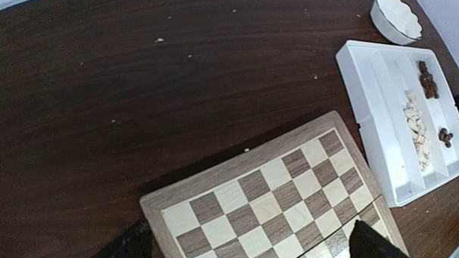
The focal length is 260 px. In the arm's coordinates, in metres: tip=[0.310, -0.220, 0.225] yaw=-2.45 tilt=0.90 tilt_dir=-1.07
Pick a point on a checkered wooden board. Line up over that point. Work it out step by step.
Checkered wooden board: pixel (260, 223)
Spot straight below the gripper: (211, 225)
Gap right in the image ≈ 0.055 m
Gap up in the image ≈ 0.004 m
Image right, in the arm's axes = (cos(yaw), sin(yaw)) = (cos(-2.45), sin(-2.45)) = (-0.770, -0.638)
Image up, in the arm's axes = (-sin(yaw), cos(yaw)) = (0.638, -0.770)
Move = gap right × image right + gap up × image up = 0.055 × (-0.770, -0.638) + 0.004 × (0.638, -0.770) = (-0.040, -0.038) m
Goal = tip + move = (0.310, -0.220) + (-0.040, -0.038) = (0.270, -0.258) m
Length of the move = √((-0.040)² + (-0.038)²) = 0.055 m
Lined up before moving (within 0.02 m)? 0.055 ≥ 0.02, so no
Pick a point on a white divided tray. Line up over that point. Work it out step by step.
White divided tray: pixel (379, 72)
Spot straight below the gripper: (211, 225)
Gap right in the image ≈ 0.288 m
Gap up in the image ≈ 0.249 m
Image right, in the arm's axes = (cos(yaw), sin(yaw)) = (cos(-2.45), sin(-2.45)) = (-0.770, -0.638)
Image up, in the arm's axes = (-sin(yaw), cos(yaw)) = (0.638, -0.770)
Move = gap right × image right + gap up × image up = 0.288 × (-0.770, -0.638) + 0.249 × (0.638, -0.770) = (-0.063, -0.375) m
Goal = tip + move = (0.310, -0.220) + (-0.063, -0.375) = (0.247, -0.595) m
Length of the move = √((-0.063)² + (-0.375)²) = 0.380 m
Lined up before moving (within 0.02 m)? 0.380 ≥ 0.02, so no
